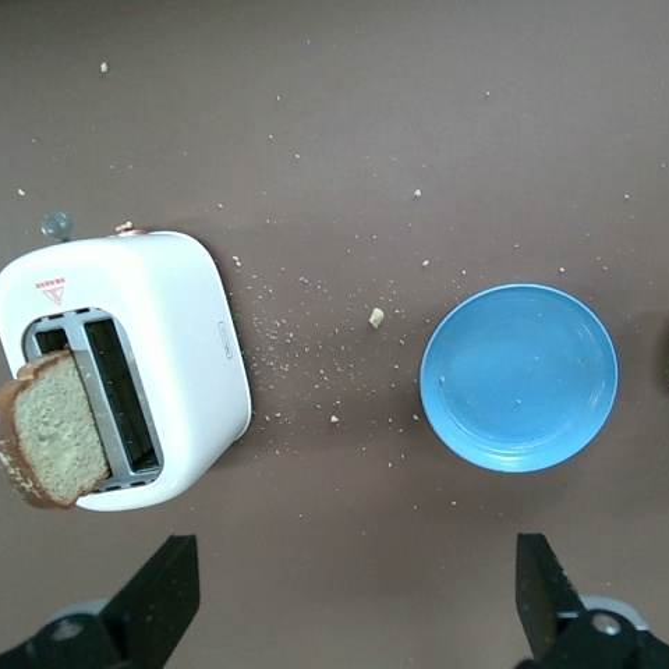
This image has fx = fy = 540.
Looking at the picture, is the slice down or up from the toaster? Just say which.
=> down
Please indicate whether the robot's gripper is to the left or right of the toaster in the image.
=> right
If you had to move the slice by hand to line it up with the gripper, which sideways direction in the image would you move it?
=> right
